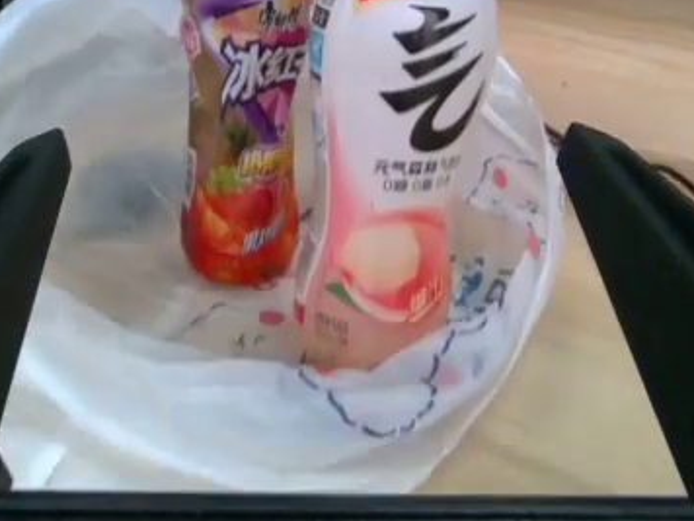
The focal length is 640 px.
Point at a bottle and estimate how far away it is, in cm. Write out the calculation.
Pixel: (402, 38)
Edges: (315, 96), (478, 106)
Size in pixels = √((478 - 315)² + (106 - 96)²) = 163 px
True size ≈ 5.8 cm
Depth = focal length × true size / size in pixels = 640 × 5.8 / 163 = 22.8 cm
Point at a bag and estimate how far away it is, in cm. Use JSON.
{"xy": [168, 400], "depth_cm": 24.3}
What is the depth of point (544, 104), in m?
0.548
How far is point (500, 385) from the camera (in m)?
0.288
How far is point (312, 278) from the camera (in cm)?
27.3
